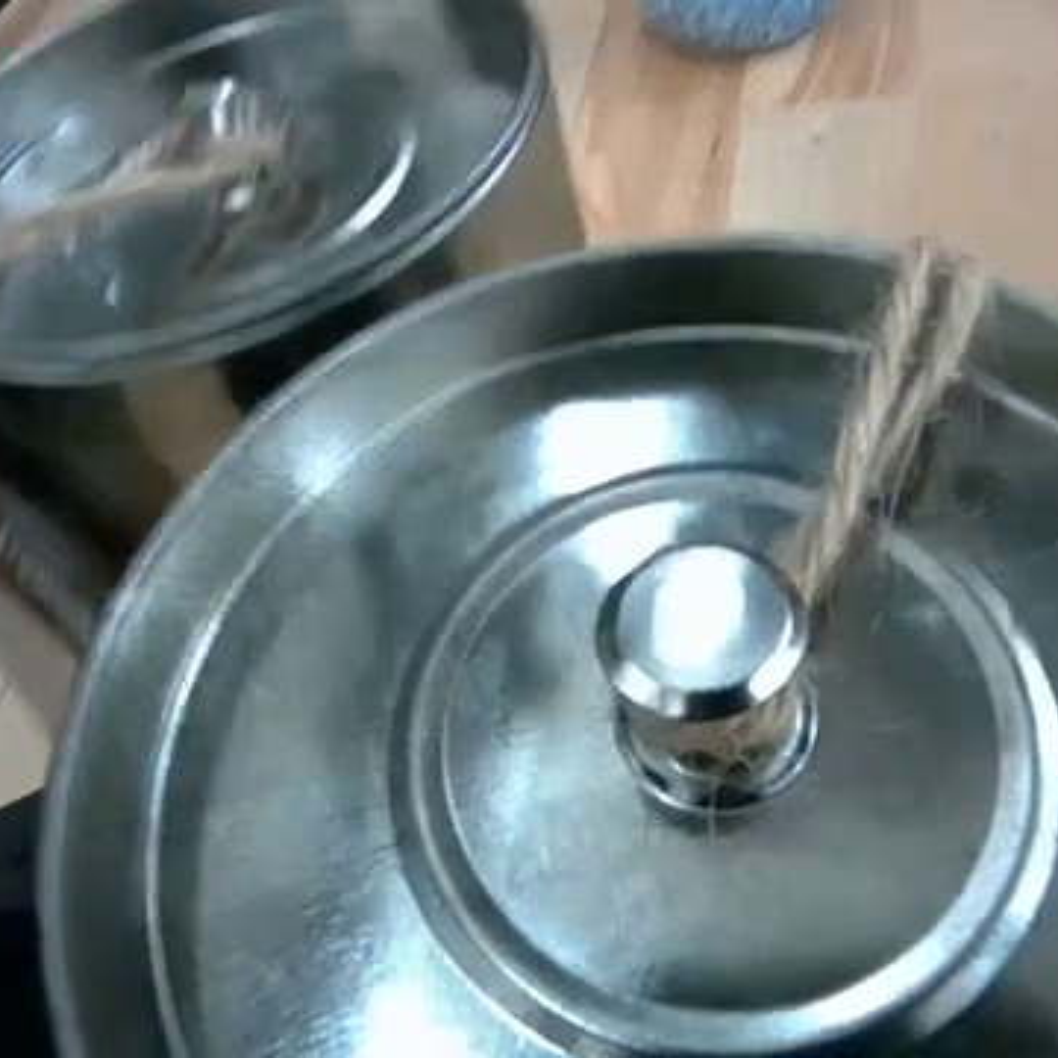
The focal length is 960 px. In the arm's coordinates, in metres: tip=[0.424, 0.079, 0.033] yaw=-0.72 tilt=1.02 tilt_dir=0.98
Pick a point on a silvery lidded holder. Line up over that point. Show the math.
Silvery lidded holder: pixel (703, 677)
Spot straight below the gripper: (720, 687)
Error right in the image ≈ 0.002 m
Error up in the image ≈ -0.016 m
Image right, in the arm's axes = (cos(yaw), sin(yaw)) = (cos(-0.72), sin(-0.72)) = (0.752, -0.659)
Image up, in the arm's axes = (-sin(yaw), cos(yaw)) = (0.659, 0.752)
Move = error right × image right + error up × image up = 0.002 × (0.752, -0.659) + (-0.016) × (0.659, 0.752) = (-0.009, -0.013) m
Target = tip + move = (0.424, 0.079) + (-0.009, -0.013) = (0.415, 0.066) m
Length of the move = √((-0.009)² + (-0.013)²) = 0.016 m
Lined up before the move (within 0.02 m)? 0.016 < 0.02, so yes
